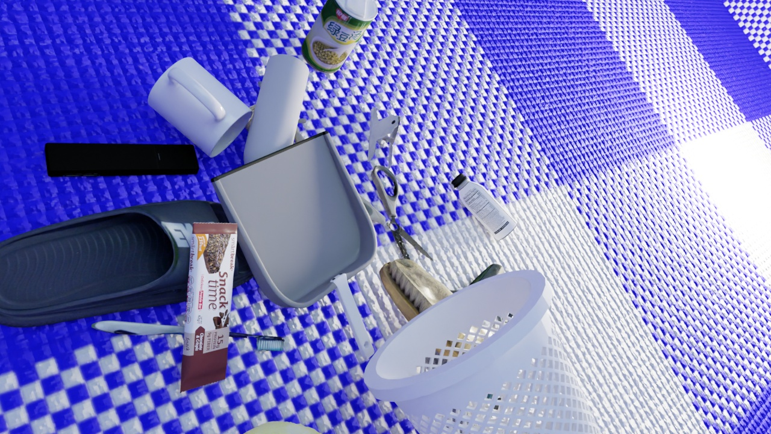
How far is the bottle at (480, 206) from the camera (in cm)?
84.0
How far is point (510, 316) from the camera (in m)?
0.73
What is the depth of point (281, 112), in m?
0.72
